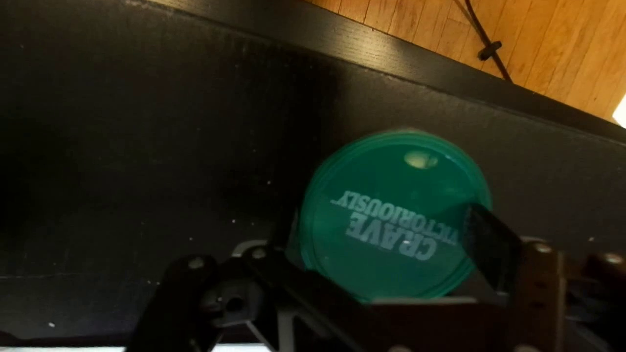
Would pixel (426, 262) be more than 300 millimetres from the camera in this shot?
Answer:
No.
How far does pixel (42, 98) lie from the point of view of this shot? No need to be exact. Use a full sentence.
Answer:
In this image, the depth of pixel (42, 98) is roughly 139 millimetres.
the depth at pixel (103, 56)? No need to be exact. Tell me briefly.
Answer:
Pixel (103, 56) appears at a camera distance of 136 millimetres.
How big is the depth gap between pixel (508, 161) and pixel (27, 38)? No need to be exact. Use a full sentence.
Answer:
From the viewpoint, pixel (508, 161) is farther than pixel (27, 38) by approximately 31 millimetres.
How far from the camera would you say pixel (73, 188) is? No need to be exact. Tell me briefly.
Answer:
Pixel (73, 188) has a depth from the camera of 150 millimetres.
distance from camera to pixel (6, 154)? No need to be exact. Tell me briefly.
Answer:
The photo places pixel (6, 154) at a depth of 144 millimetres.
